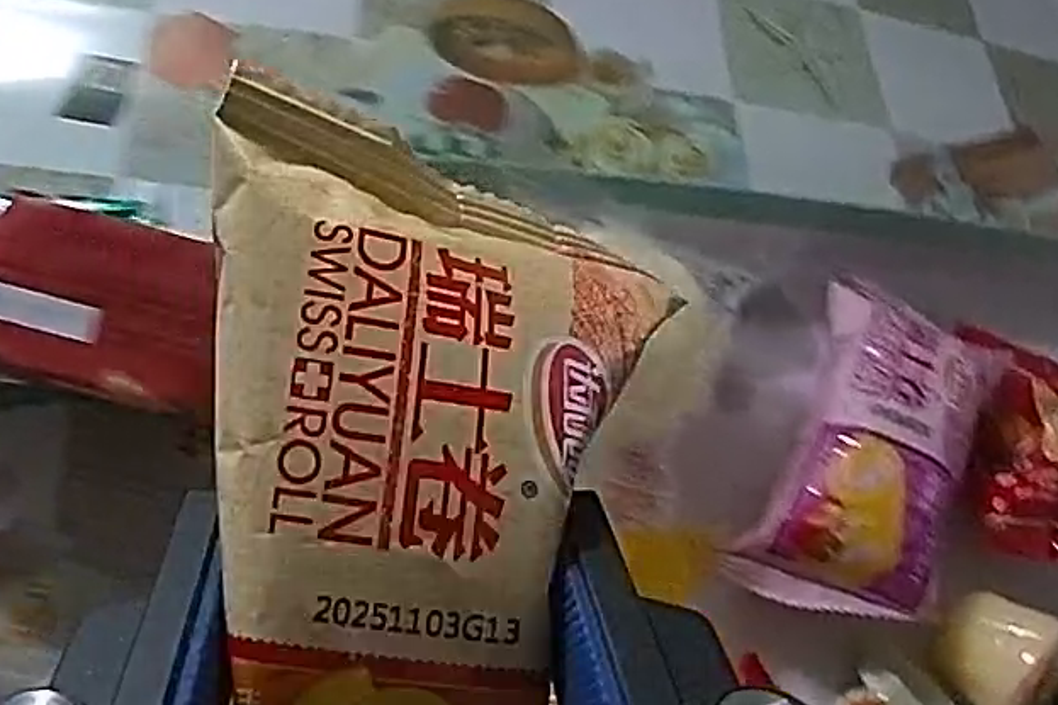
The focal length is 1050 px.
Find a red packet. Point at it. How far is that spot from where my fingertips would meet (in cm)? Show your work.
Where the fingertips would meet: at (379, 527), depth ≈ 13.1 cm
Red packet: at (60, 294), depth ≈ 22.8 cm
Forward = object depth - fingertip depth = 22.8 - 13.1 = 9.7 cm
Right of the fingertips ≈ -7.2 cm
Down from the fingertips ≈ -2.6 cm
Total distance = √(forward² + right² + down²) = √(9.7² + (-7.2)² + (-2.6)²) = 12.4 cm
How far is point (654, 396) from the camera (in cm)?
24.3
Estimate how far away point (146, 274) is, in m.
0.233
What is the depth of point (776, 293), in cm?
31.3
